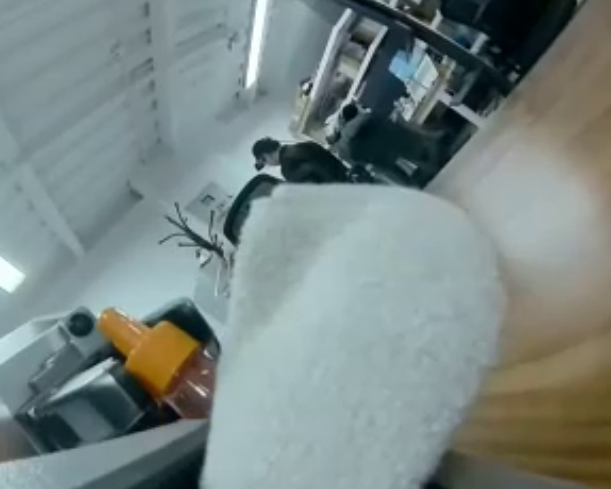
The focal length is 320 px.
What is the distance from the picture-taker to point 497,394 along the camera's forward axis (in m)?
0.15

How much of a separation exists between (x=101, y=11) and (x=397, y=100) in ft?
8.31

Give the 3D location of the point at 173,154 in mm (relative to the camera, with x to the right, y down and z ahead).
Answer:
(-1501, -1062, 3446)

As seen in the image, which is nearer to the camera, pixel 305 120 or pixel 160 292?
pixel 160 292

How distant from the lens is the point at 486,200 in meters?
0.32

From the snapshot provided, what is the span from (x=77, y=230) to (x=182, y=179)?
49.25 inches

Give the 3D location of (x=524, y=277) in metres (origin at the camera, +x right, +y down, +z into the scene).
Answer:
(0.142, 0.020, 0.189)

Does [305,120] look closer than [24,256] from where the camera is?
No

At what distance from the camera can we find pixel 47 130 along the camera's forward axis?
187.2 centimetres

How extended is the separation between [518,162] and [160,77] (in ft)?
10.17

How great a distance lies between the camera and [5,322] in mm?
2257

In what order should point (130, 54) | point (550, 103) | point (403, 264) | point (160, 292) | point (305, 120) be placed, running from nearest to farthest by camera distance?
point (403, 264) < point (550, 103) < point (130, 54) < point (160, 292) < point (305, 120)

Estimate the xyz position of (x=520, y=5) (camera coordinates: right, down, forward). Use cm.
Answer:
(133.5, -145.9, 154.6)

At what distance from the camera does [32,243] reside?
2296 mm

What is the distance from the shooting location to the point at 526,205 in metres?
0.23

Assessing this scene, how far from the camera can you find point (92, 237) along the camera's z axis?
2905mm

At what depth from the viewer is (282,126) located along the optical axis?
4.07 metres

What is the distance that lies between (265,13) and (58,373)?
3.43 m

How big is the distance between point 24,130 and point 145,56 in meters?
1.22

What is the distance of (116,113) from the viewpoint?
2469 mm

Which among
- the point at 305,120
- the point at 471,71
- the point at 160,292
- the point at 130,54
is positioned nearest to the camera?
the point at 471,71

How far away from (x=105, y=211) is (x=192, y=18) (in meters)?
2.17

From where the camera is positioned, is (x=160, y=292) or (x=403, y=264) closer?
(x=403, y=264)
